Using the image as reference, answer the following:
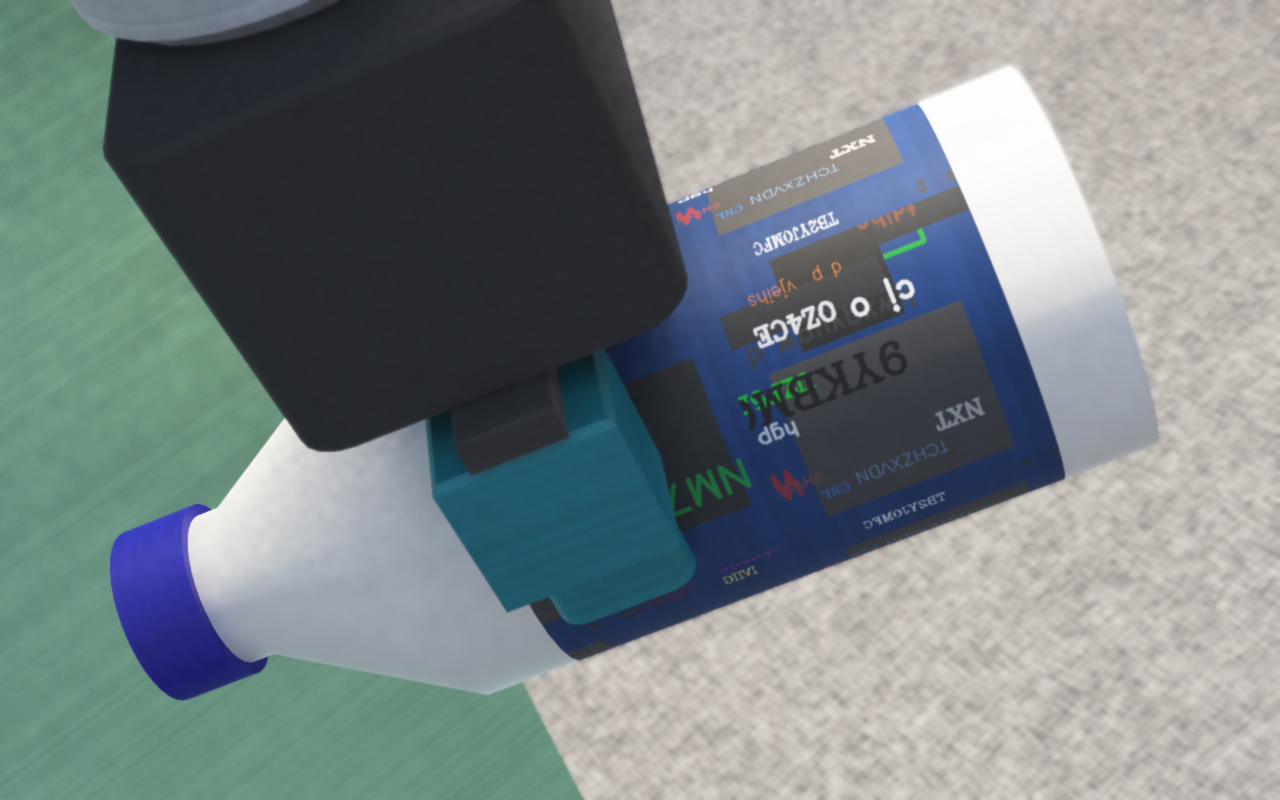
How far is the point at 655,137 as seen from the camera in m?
2.030

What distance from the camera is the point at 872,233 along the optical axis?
282mm

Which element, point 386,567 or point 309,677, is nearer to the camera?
point 386,567

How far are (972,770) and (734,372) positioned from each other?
1146 mm

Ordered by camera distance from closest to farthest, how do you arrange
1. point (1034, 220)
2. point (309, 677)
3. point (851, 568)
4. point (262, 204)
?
point (262, 204)
point (1034, 220)
point (309, 677)
point (851, 568)

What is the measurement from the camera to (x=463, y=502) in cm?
25.2

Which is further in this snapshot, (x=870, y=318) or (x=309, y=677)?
(x=309, y=677)

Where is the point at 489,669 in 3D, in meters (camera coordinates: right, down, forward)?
(-0.023, 0.042, 0.303)

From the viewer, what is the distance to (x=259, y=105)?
218mm

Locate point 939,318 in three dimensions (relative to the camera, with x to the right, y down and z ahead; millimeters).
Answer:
(43, -12, 278)

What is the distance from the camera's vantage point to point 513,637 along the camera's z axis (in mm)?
297

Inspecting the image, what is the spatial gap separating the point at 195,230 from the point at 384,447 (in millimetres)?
71

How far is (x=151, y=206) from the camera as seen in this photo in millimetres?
225

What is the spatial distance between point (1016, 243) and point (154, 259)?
16.3 centimetres

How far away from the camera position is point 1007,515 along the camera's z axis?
1.533m

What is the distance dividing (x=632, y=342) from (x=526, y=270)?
5.2 centimetres

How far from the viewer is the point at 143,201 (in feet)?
0.739
